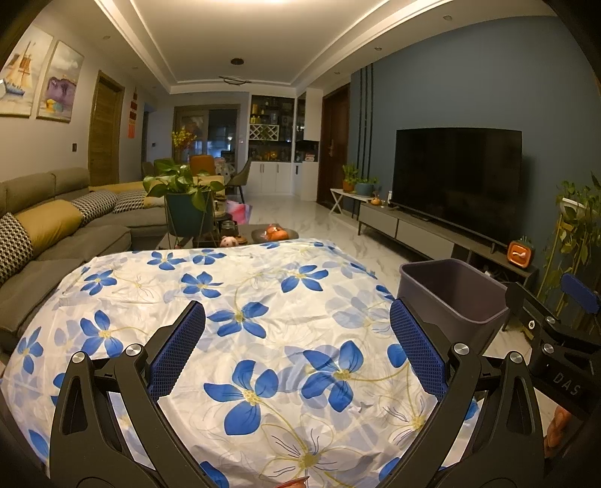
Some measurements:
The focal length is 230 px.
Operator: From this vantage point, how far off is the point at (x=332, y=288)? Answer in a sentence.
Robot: The point at (x=332, y=288) has a depth from the camera of 0.41 meters.
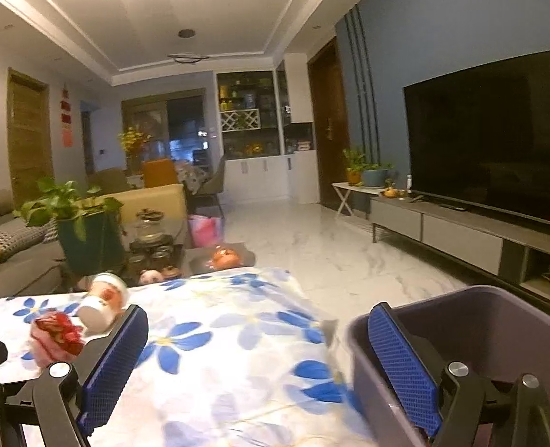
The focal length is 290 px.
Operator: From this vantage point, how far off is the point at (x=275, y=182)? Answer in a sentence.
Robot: The point at (x=275, y=182) has a depth from the camera of 5.16 meters.
